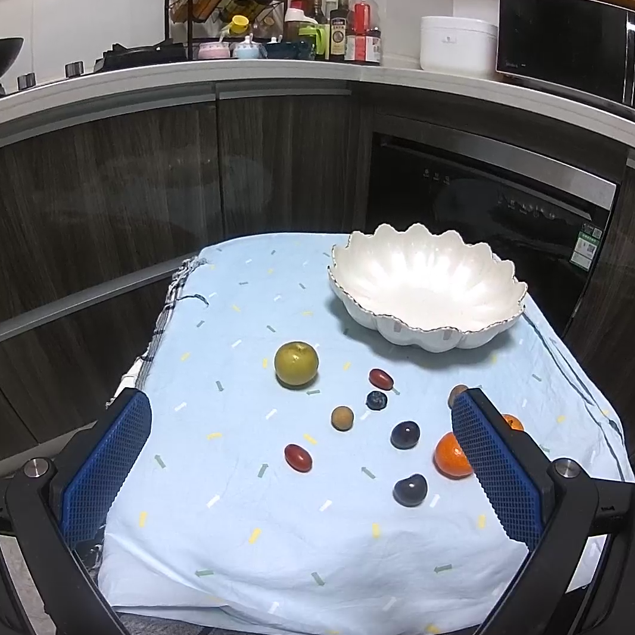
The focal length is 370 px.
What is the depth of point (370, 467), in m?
0.301
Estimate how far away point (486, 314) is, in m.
0.476
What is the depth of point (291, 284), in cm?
56.3
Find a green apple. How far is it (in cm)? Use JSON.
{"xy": [297, 364], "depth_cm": 37.2}
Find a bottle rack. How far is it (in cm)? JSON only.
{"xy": [223, 1], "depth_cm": 83.1}
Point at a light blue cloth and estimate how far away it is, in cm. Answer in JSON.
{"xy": [246, 537], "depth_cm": 24.2}
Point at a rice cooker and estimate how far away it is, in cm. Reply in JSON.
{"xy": [455, 43], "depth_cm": 75.7}
